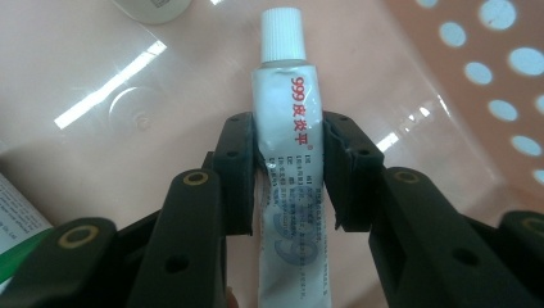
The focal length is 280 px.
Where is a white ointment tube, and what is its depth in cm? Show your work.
Pixel: (289, 109)
Edge pixels: (259, 159), (322, 157)
Span in pixels = sqrt((322 - 259)^2 + (159 - 157)^2) = 63 px
Physical span: about 2.0 cm
Distance from the camera = focal length * physical span / span in pixels = 280 * 2.0 / 63 = 8.9 cm
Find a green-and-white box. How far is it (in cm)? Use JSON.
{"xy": [16, 217], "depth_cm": 8.4}
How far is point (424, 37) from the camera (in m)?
0.097
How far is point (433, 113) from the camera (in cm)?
11.0
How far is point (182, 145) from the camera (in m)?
0.107
